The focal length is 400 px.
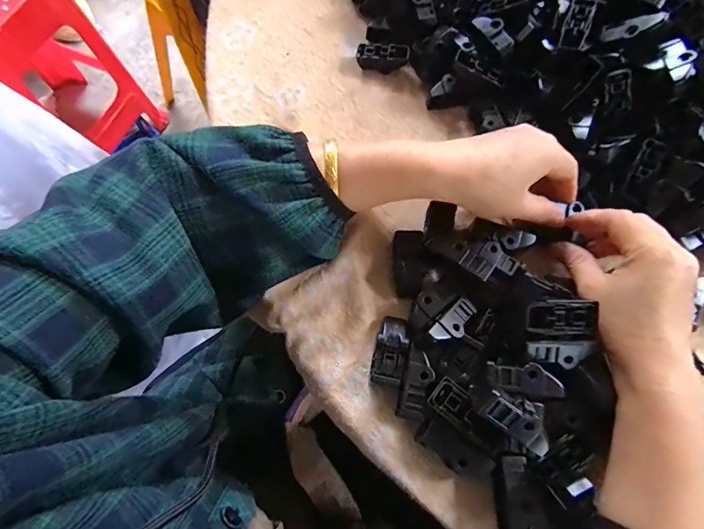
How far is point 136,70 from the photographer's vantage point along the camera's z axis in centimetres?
138.5

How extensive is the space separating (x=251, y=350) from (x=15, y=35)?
865 millimetres

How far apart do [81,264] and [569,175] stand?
316 millimetres

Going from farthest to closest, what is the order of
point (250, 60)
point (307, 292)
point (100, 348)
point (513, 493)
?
point (250, 60)
point (307, 292)
point (513, 493)
point (100, 348)

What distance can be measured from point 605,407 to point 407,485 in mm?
138

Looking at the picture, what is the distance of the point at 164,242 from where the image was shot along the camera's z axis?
0.780 feet

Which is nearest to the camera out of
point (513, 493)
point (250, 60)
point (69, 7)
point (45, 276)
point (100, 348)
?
point (45, 276)

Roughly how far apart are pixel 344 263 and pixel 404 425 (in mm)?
123

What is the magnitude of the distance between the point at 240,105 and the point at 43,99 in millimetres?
1373

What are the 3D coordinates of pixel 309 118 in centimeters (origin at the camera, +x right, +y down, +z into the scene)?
(-3.7, -12.7, 34.8)

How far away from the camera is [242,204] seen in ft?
0.83

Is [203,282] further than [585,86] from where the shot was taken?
No

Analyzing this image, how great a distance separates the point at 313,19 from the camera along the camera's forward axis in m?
0.39

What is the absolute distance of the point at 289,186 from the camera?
255 mm

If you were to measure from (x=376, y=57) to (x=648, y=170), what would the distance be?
0.785 feet

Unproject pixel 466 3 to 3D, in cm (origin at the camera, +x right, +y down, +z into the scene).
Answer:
(10.0, -22.7, 34.8)

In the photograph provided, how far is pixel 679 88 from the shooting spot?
0.30 m

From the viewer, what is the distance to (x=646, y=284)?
0.24m

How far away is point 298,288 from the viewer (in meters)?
0.30

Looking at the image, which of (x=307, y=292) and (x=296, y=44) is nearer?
(x=307, y=292)

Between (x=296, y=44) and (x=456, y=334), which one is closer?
(x=456, y=334)

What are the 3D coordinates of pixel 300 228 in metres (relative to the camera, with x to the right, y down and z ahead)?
(-0.033, -0.023, 0.258)

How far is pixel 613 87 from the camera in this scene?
1.032 feet
